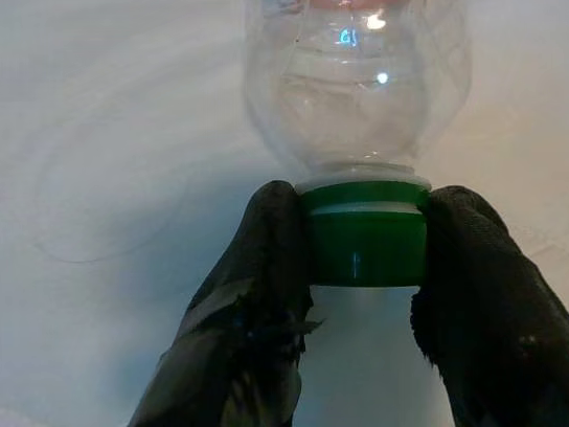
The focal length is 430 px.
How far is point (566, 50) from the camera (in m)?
0.142
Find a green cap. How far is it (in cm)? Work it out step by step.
Pixel: (364, 232)
Edges: (308, 233), (426, 233)
Size in the image = 426 - 308 = 118 px
Real size ~ 2.3 cm
Distance from the camera = focal length * real size / size in the image = 430 * 2.3 / 118 = 8.4 cm
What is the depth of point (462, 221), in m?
0.077
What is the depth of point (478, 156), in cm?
12.6
